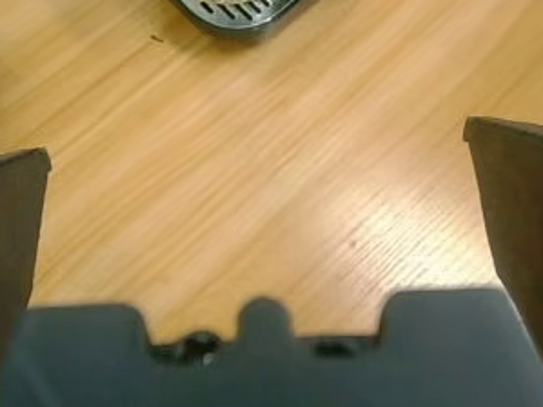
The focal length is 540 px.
What's farther from the viewpoint: the spot at [131, 129] or the spot at [193, 393]?
Options: the spot at [131, 129] | the spot at [193, 393]
Answer: the spot at [131, 129]
Tell me how far it is between the spot at [211, 60] and the spot at [131, 129].
Options: 6 cm | 1 cm | 3 cm | 2 cm
Answer: 6 cm
What is the distance between the camera and the spot at [516, 106]?
Options: 50 cm | 140 cm | 84 cm | 30 cm
Answer: 30 cm
Depth estimate for the spot at [480, 260], please.
Options: 28 cm | 64 cm | 42 cm
Answer: 28 cm
The spot at [193, 393] from the spot at [60, 28], distance?
Options: 27 cm | 17 cm
Answer: 27 cm
How far from the camera would you say the spot at [211, 60] is?
Options: 14 cm | 3 cm | 7 cm | 28 cm
Answer: 28 cm
Tell me the distance from the camera to the spot at [342, 55].
Options: 29 cm | 60 cm | 122 cm | 248 cm
Answer: 29 cm
